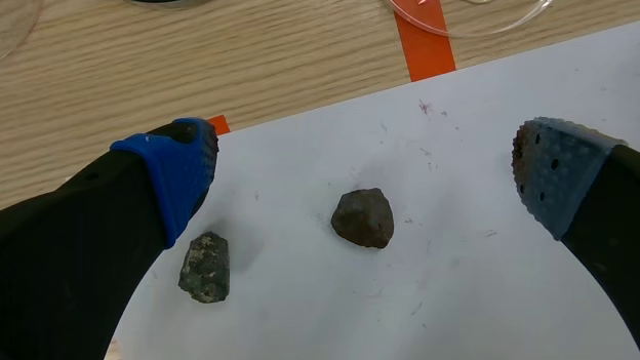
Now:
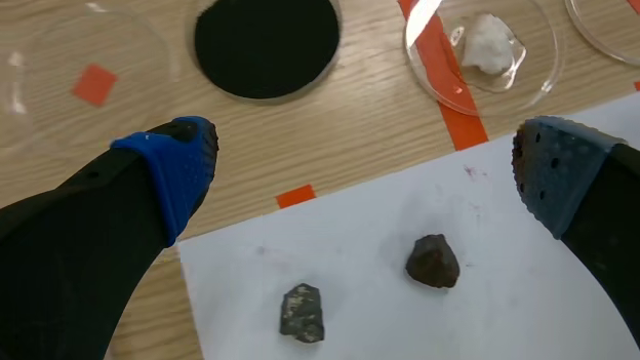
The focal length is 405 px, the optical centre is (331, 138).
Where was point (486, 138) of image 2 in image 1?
[453, 67]
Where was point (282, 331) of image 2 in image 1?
[180, 286]
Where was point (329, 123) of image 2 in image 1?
[249, 37]
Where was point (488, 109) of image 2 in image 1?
[462, 26]
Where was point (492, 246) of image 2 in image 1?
[441, 201]
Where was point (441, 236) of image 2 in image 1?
[376, 190]
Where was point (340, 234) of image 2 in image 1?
[257, 178]
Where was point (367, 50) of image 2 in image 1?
out of view
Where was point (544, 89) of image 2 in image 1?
[542, 2]
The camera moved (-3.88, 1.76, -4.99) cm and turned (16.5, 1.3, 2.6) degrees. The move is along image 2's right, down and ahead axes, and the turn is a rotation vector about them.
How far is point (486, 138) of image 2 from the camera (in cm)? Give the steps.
In image 1: (453, 67)
Lens distortion: small
Without the rotation = (453, 67) rotated by (-16.5, -1.3, -2.6) degrees = (441, 179)
Disparity in x = 441 - 486 = -45 px
Pixels from centre = 441 - 331 = 110 px
Depth = (focal length × move right - pixels from centre × move ahead) / disparity = (405 × (-3.88) - 110 × (-4.99)) / (-45) = (-1571.4 - (-548.9)) / (-45) = -1022.5 / (-45) = 22.7 cm
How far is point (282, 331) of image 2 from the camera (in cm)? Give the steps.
In image 1: (180, 286)
Lens distortion: small
Without the rotation = (180, 286) rotated by (-16.5, -1.3, -2.6) degrees = (153, 450)
Disparity in x = 153 - 282 = -129 px
Pixels from centre = 153 - 331 = -178 px
Depth = (focal length × move right - pixels from centre × move ahead) / disparity = (405 × (-3.88) - (-178) × (-4.99)) / (-129) = (-1571.4 - 888.22) / (-129) = -2459.62 / (-129) = 19.1 cm
